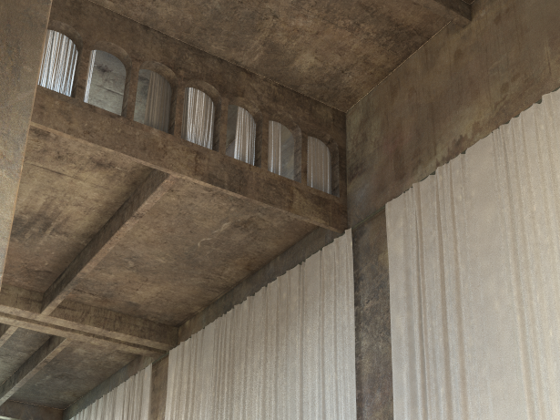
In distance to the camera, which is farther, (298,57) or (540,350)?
(298,57)

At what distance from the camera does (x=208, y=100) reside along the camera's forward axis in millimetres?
15092

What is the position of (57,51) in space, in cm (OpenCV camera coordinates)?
(-371, -262, 1370)

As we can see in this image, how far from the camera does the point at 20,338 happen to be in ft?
70.9

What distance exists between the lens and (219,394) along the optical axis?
17.3m

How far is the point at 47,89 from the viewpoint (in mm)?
12836

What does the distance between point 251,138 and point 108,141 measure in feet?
10.4

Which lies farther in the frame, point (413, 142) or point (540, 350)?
point (413, 142)

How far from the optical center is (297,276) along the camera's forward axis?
15.9 m

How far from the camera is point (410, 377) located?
1208cm

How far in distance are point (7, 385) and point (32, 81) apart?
72.3 feet

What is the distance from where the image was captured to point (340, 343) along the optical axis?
13954mm

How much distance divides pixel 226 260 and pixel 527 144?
776 cm

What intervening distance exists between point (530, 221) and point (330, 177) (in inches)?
222

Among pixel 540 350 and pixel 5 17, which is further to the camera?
pixel 540 350

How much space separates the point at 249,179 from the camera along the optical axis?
14.4 m

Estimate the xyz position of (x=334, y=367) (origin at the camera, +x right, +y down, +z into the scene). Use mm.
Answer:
(960, 2751, 13813)

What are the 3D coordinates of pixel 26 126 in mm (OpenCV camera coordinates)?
(-1327, -434, 4250)

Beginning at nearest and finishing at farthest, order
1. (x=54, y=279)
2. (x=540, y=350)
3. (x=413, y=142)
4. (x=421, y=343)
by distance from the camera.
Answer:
(x=540, y=350), (x=421, y=343), (x=413, y=142), (x=54, y=279)

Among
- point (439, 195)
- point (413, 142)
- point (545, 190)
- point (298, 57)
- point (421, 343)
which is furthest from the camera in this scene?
point (298, 57)

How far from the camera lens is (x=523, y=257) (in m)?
10.9

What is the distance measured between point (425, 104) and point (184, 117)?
425cm

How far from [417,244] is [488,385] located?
2957 mm
